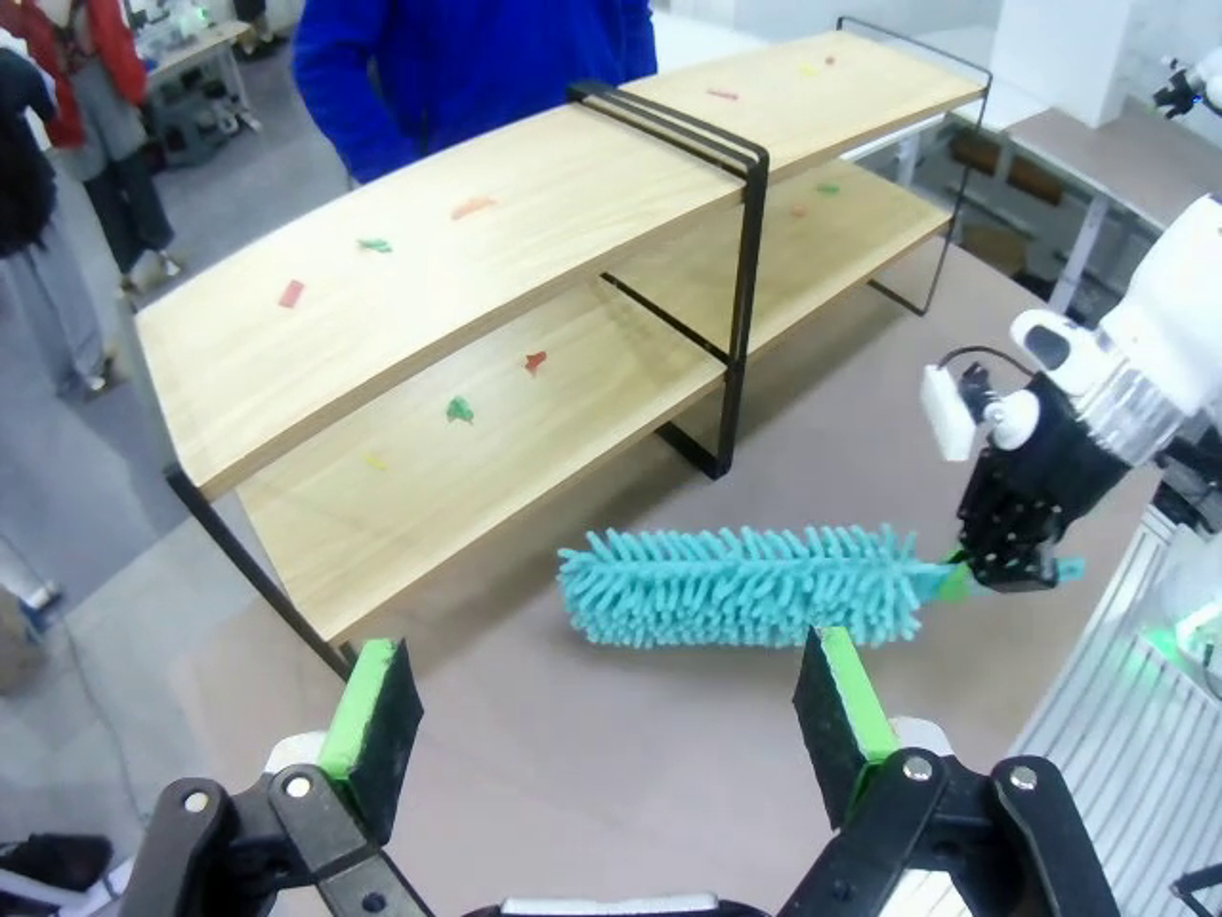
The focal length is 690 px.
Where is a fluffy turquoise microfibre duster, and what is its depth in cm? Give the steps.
Location: (749, 587)
Opposite edges: (761, 531), (763, 644)
Apparent size = √((763 - 761)² + (644 - 531)²) = 113 px
Real size ≈ 8.6 cm
Distance = focal length · real size / apparent size = 690 · 8.6 / 113 = 52.5 cm
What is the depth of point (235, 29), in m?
2.48
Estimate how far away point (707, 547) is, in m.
0.52
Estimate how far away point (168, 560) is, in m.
1.59
